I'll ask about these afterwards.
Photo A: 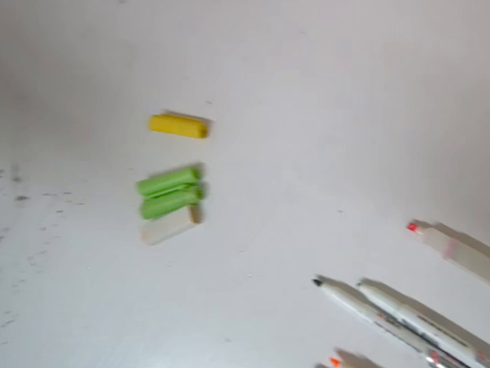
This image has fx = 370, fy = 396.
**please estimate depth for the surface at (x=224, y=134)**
Roughly 28.9 cm.

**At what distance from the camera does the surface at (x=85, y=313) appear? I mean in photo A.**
Roughly 30.4 cm.

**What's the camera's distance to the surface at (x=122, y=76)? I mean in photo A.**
Roughly 34.2 cm.

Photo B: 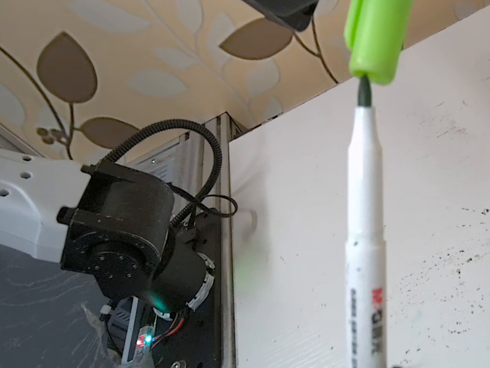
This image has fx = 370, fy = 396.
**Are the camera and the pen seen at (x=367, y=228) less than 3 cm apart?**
No.

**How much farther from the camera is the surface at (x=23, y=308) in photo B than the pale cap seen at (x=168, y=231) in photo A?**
31.9 cm.

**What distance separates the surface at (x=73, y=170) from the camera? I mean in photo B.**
Roughly 35.2 cm.

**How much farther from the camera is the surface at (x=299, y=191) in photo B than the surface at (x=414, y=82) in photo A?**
22.0 cm.

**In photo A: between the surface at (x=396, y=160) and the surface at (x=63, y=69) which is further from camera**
The surface at (x=63, y=69).

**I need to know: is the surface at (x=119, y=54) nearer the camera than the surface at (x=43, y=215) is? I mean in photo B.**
No.

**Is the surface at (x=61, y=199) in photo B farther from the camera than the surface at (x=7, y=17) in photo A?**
No.

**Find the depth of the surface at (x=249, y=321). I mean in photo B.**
Roughly 38.0 cm.

